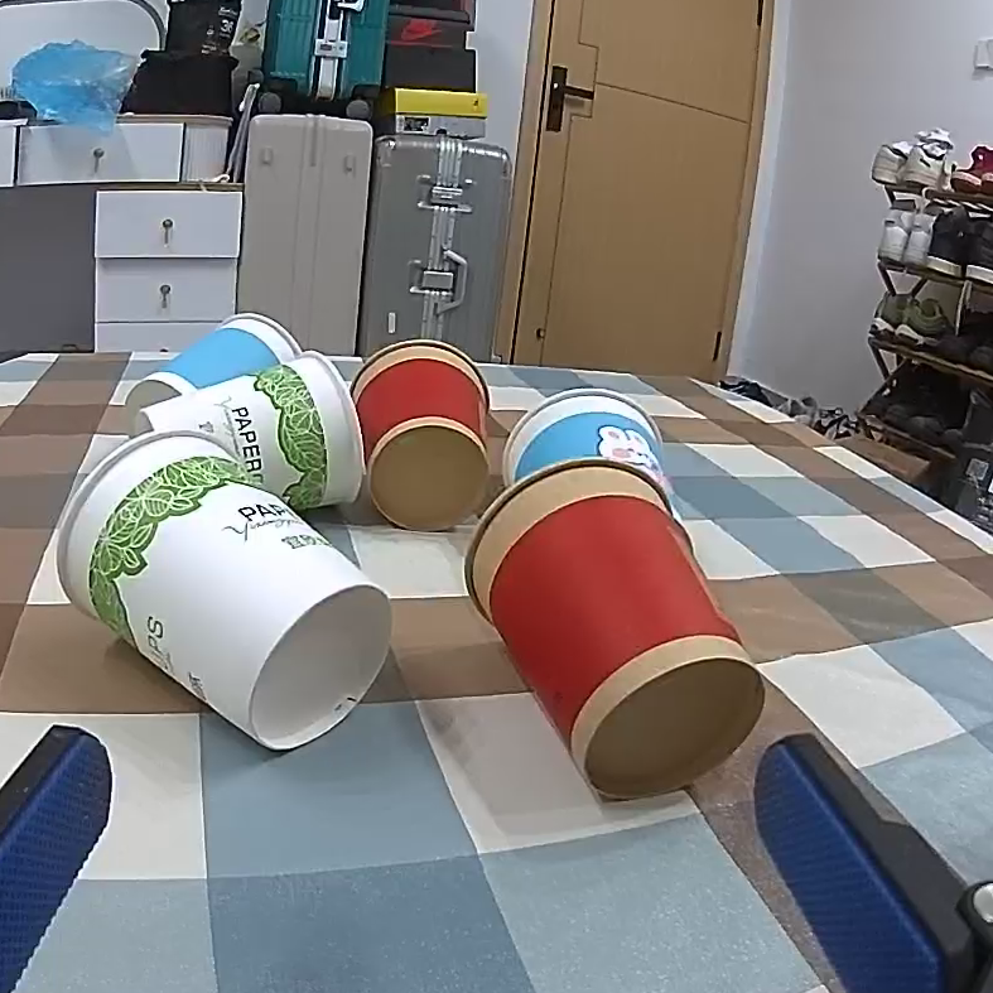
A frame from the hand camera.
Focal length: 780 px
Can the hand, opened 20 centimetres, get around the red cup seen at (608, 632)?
yes
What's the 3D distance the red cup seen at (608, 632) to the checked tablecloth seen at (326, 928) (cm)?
That's roughly 10.8 centimetres.
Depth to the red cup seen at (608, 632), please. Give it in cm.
20.8 centimetres.
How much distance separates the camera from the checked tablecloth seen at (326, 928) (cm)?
Depth: 17.4 centimetres.
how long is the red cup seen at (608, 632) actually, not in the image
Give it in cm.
I'd say 10.8 centimetres.
